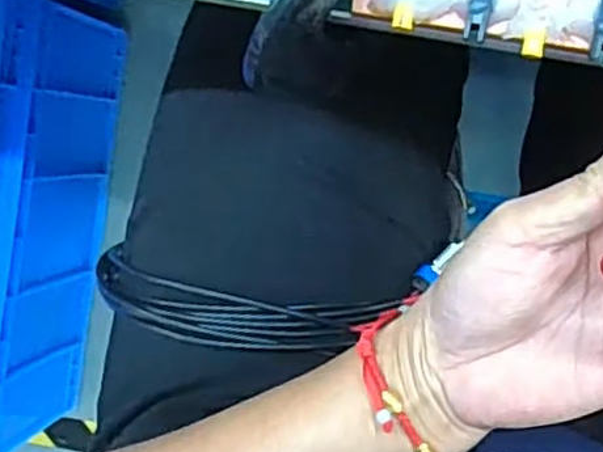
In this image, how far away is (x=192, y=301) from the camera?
0.449m

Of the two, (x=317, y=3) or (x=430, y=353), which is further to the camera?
(x=430, y=353)

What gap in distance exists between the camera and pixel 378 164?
44.4cm

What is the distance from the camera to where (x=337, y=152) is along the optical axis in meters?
0.431

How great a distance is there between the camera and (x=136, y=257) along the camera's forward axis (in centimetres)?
47.4

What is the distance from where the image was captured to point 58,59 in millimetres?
919

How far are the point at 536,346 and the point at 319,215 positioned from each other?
0.550ft

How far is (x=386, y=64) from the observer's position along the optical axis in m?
0.421

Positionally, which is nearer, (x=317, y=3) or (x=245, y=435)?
(x=317, y=3)

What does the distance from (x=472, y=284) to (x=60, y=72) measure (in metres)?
0.734

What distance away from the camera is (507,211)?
0.286m

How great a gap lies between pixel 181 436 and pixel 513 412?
125mm

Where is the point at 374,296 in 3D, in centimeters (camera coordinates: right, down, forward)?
(4.2, 3.8, 44.9)

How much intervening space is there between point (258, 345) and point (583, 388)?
0.191 meters

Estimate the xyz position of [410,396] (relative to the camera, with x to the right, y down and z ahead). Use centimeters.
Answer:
(4.3, 6.4, 31.3)

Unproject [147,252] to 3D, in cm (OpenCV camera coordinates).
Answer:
(-8.0, 1.4, 47.0)

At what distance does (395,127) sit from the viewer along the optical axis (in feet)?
1.454

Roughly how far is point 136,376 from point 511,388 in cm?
22.9

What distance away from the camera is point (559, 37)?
267 mm

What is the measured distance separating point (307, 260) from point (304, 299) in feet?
0.069
